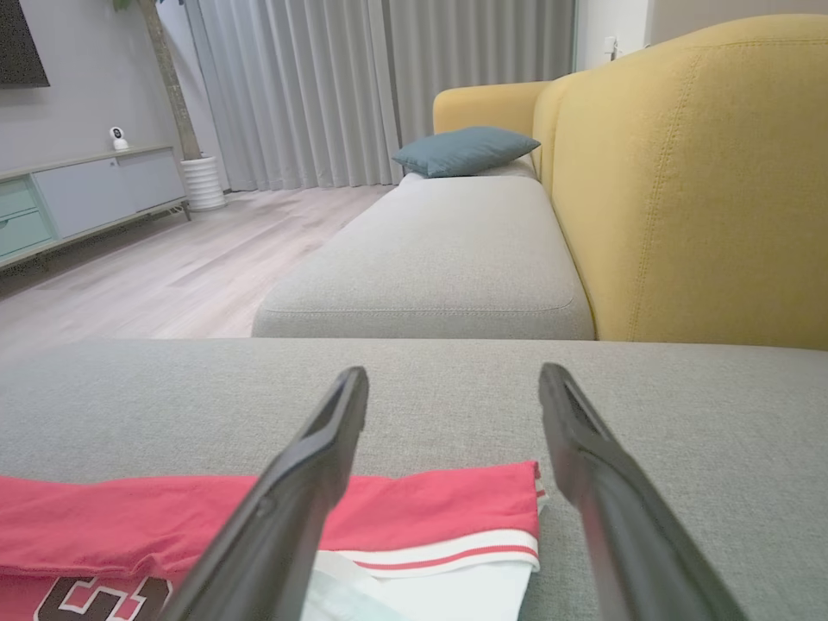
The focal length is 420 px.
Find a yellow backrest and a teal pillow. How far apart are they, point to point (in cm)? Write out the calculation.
Yellow backrest: at (743, 141), depth ≈ 43.3 cm
Teal pillow: at (455, 153), depth ≈ 161.9 cm
Offset in the image plane ≈ 58.6 cm
Depth offset = 161.9 - 43.3 = 118.6 cm
Distance = √(offset in the image plane² + depth offset²) = √(58.6² + 118.6²) = 132.3 cm
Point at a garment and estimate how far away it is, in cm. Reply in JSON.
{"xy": [41, 550], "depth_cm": 24.2}
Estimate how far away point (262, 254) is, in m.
2.126
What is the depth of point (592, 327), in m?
0.661
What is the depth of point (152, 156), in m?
2.598
